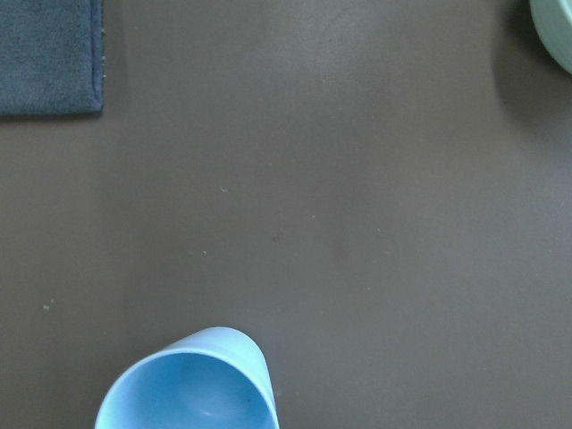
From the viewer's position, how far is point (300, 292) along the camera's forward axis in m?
0.25

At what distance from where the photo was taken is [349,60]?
0.851ft

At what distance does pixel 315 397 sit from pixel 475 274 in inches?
4.83

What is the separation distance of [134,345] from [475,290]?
0.692ft

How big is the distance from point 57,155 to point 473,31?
272 millimetres

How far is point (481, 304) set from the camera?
25.2 centimetres

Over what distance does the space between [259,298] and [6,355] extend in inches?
6.28

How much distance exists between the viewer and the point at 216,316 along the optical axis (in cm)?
25.3

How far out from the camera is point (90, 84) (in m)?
0.25

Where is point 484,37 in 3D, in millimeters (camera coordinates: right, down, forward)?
(124, -111, 259)

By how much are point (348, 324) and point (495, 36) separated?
20.3cm

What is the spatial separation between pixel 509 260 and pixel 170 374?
0.22 meters

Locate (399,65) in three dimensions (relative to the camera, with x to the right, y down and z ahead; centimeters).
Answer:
(7.1, -9.2, 25.9)

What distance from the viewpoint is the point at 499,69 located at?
0.848 feet

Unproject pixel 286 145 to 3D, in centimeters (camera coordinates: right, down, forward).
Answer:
(0.0, -4.2, 25.7)

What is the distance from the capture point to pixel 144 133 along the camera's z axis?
0.848 feet

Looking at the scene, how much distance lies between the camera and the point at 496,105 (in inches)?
10.13

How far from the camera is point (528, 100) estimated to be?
0.844ft
